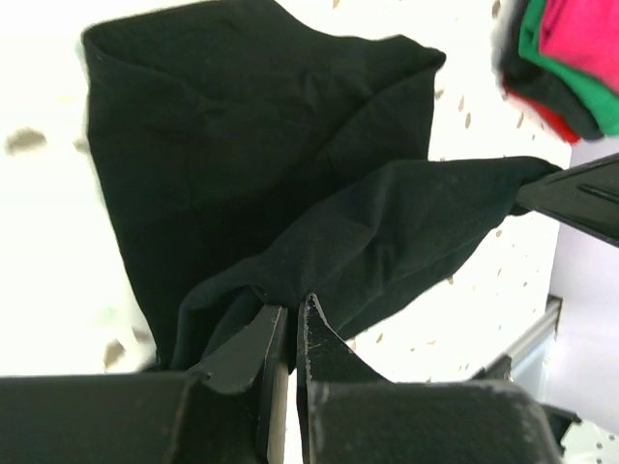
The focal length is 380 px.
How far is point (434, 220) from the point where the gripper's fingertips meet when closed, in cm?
11.2

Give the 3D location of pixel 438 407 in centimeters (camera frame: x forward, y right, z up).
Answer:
(3.2, 1.0, -1.5)

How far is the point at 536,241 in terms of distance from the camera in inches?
23.18

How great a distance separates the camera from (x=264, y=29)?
23.6cm

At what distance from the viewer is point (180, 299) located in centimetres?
24.1

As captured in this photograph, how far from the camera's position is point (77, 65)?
7.37 inches

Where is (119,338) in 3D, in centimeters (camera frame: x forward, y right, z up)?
(23.6, -12.4, -6.5)

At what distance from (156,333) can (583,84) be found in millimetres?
472

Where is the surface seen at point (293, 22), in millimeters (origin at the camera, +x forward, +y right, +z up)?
(248, -15, 141)

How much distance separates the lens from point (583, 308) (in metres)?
0.697

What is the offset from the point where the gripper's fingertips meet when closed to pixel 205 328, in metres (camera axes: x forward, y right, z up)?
(0.048, -0.049, -0.024)

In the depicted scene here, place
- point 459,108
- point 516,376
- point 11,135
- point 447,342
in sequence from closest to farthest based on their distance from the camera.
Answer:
1. point 11,135
2. point 459,108
3. point 447,342
4. point 516,376

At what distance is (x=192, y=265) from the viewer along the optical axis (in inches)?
9.51

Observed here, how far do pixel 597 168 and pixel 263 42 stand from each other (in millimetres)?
214

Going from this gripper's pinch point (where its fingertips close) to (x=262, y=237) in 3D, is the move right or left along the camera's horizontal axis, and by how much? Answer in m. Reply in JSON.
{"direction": "left", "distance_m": 0.029}

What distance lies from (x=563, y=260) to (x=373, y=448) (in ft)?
2.619

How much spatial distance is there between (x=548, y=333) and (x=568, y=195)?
0.623m

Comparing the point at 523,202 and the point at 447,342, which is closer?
the point at 523,202

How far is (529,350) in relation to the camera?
68.3 cm

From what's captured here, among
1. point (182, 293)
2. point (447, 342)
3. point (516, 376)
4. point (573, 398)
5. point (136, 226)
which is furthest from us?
point (573, 398)

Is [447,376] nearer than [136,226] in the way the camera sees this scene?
No

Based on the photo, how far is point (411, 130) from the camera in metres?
0.328

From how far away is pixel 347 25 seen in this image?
0.909ft

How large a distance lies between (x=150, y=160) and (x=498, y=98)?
382 millimetres

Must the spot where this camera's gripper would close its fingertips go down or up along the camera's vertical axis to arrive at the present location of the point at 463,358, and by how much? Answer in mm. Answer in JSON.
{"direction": "down", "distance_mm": 153}

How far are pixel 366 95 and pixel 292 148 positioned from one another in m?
0.079
